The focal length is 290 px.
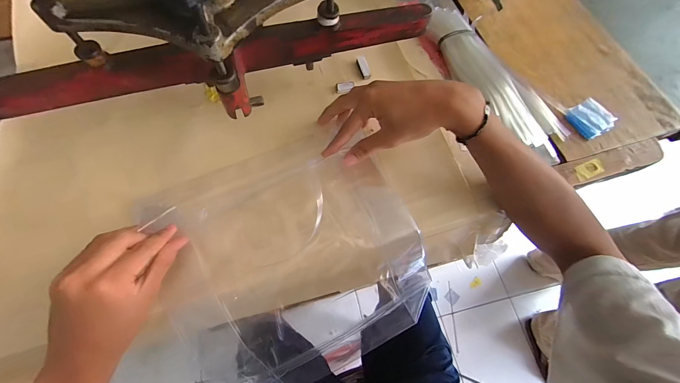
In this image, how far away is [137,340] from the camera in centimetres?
93.8

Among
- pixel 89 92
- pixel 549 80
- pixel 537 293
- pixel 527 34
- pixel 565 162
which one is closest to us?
pixel 89 92

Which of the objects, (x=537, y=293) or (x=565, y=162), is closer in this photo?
(x=565, y=162)

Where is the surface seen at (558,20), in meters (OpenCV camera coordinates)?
(0.374, -0.292, 0.496)

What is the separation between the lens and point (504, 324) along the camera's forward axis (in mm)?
1184

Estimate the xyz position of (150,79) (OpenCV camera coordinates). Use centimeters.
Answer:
(-20.8, -12.3, 31.9)

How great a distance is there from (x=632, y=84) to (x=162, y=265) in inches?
27.11

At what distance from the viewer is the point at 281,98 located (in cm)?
39.9

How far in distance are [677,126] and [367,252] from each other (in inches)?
20.41

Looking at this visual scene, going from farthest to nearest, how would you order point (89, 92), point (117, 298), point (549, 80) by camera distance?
1. point (549, 80)
2. point (89, 92)
3. point (117, 298)

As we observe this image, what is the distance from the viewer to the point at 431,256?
1.201ft

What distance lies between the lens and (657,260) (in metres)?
0.903

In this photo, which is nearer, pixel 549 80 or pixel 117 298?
pixel 117 298

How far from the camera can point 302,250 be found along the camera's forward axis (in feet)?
1.021

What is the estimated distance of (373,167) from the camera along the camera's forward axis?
14.23 inches

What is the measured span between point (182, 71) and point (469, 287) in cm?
121.6

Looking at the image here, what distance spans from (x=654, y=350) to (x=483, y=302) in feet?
3.437

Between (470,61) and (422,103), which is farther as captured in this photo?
(470,61)

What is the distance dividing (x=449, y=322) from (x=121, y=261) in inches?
47.03

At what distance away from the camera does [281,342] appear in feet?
1.874

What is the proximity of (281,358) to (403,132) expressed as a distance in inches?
19.58

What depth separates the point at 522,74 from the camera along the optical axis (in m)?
0.448

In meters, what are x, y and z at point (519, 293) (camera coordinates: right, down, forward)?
(0.729, 0.413, 1.176)
